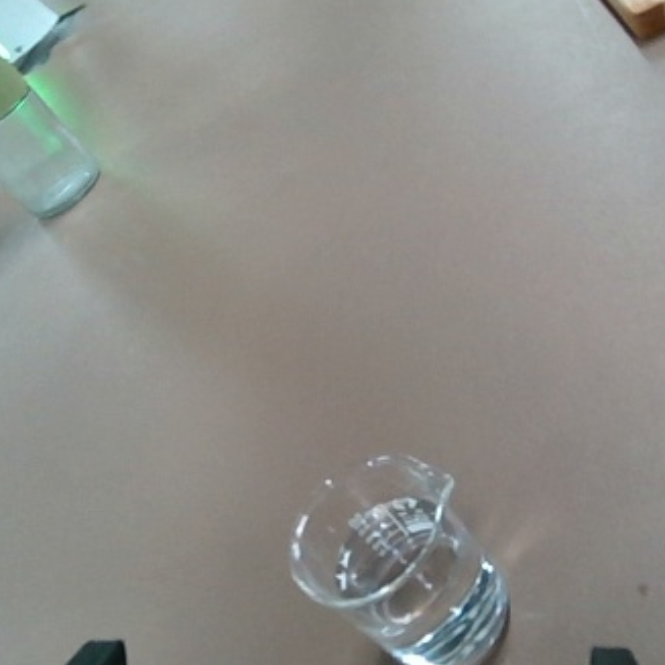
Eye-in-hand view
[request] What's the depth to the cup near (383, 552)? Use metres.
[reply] 0.257 m
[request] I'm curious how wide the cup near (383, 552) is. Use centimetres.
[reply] 4.7 cm
